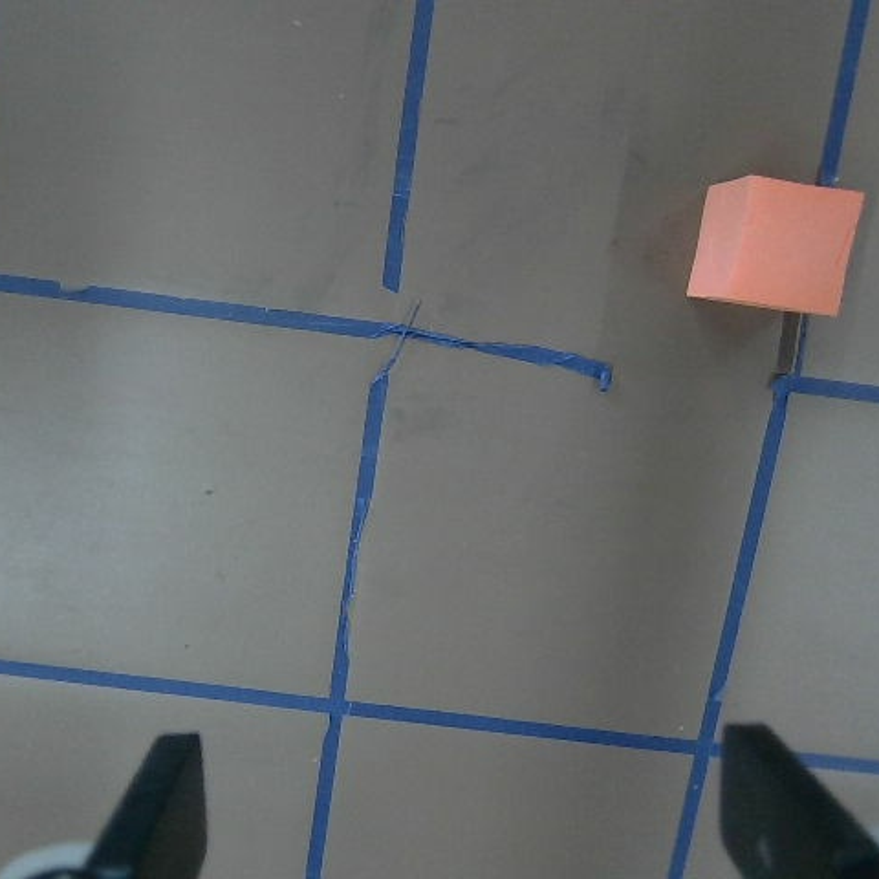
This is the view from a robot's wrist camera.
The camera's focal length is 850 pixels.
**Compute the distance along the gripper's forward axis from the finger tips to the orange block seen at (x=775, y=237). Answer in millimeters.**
about 284 mm

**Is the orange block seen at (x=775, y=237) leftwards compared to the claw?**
no

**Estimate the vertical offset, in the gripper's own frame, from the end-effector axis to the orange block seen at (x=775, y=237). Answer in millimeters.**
up: 132 mm

